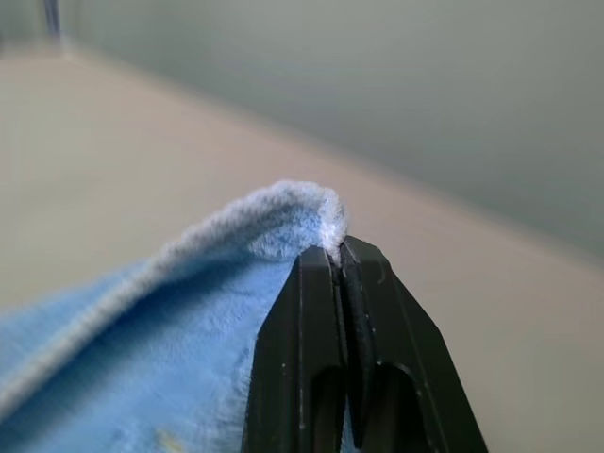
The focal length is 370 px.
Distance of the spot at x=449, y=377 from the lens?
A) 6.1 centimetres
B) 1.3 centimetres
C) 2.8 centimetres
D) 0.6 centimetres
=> A
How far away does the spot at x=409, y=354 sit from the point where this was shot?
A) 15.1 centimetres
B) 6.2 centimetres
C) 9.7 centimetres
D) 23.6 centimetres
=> B
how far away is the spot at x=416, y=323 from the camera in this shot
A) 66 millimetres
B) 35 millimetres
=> A
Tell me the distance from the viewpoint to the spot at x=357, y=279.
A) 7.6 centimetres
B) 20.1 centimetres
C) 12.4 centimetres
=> A
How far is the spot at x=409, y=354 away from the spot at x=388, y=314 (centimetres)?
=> 0.8 centimetres
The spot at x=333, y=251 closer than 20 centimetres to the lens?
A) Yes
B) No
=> A
